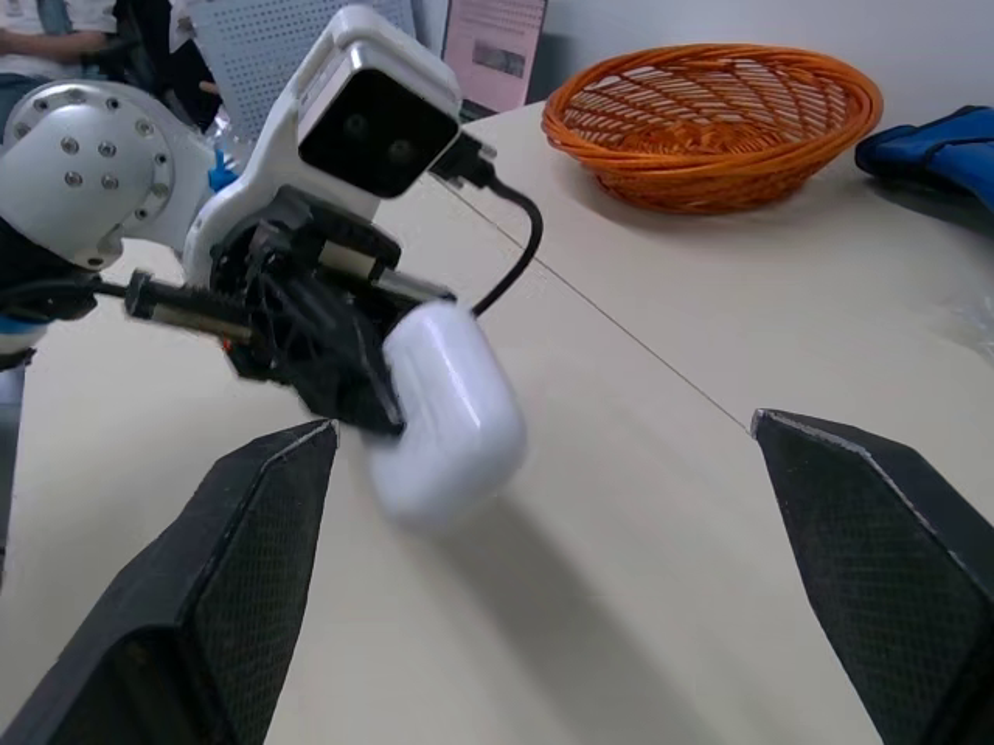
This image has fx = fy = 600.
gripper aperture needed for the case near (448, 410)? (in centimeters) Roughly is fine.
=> 4 cm
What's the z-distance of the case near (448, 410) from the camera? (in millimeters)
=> 134 mm
